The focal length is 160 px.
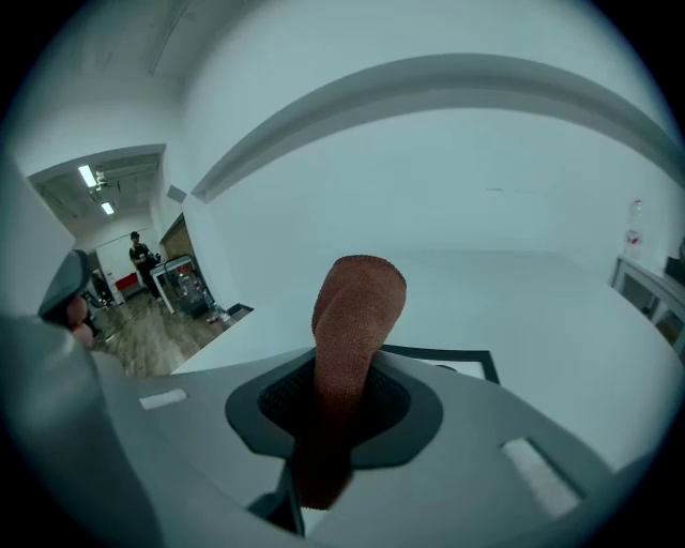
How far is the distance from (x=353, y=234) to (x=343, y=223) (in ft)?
0.257

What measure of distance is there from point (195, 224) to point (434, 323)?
1.916m

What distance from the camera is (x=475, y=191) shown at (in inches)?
18.63

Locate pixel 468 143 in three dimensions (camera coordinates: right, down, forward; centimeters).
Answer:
(46.4, -46.4, 41.4)

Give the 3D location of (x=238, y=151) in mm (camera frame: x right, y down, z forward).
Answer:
(-645, -731, 764)

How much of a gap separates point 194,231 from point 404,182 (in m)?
1.845

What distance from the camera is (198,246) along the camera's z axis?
1.307 meters

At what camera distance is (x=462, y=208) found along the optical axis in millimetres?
520

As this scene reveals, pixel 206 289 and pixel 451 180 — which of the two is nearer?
pixel 451 180

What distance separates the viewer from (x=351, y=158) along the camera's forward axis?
62.8 centimetres

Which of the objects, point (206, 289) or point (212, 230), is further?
point (206, 289)

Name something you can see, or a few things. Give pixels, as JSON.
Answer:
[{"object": "cloth", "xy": [347, 352]}]

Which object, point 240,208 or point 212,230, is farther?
point 212,230

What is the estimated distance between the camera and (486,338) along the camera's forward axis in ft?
0.690

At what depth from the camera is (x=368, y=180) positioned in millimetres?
638

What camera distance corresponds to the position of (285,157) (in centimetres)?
75.3

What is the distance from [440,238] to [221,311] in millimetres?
2090

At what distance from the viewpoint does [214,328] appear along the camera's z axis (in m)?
1.398
